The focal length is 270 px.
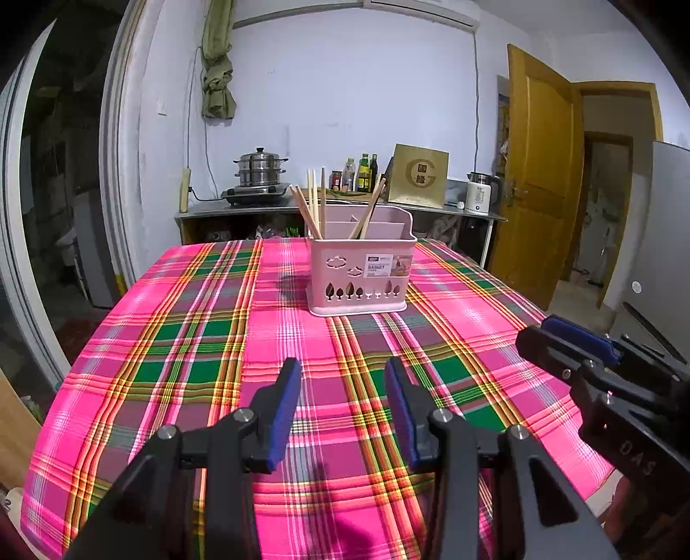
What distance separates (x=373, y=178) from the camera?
156.0cm

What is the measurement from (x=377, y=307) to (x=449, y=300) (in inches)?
5.47

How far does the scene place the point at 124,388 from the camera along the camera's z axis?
8.26 inches

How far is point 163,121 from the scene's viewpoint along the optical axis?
85.1 centimetres

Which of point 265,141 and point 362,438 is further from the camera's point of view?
point 265,141

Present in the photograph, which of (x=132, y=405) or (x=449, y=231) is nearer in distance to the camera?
(x=132, y=405)

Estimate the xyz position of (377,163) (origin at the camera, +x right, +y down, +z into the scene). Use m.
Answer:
(0.228, -0.843, 1.534)

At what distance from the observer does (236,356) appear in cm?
28.3

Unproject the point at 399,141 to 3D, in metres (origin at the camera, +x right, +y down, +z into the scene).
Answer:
(0.385, -1.015, 1.500)

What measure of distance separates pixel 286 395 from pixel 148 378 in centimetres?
25.0

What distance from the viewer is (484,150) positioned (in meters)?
1.514

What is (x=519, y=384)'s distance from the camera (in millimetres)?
251

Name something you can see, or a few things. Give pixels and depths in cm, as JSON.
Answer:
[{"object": "plaid tablecloth", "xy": [194, 345], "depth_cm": 29.2}, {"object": "white kettle", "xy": [481, 194], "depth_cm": 123.7}, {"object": "steamer pot", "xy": [259, 172], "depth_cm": 127.3}, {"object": "yellow door", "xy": [539, 172], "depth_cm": 123.3}, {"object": "gold box", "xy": [418, 179], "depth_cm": 121.3}, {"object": "pink utensil basket", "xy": [360, 276], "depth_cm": 35.8}]

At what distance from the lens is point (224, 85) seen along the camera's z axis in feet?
3.774

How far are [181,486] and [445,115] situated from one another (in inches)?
79.34

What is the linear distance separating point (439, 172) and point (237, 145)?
4.145 ft

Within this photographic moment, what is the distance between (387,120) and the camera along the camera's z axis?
143.3 centimetres

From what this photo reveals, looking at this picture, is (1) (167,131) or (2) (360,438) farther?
(1) (167,131)
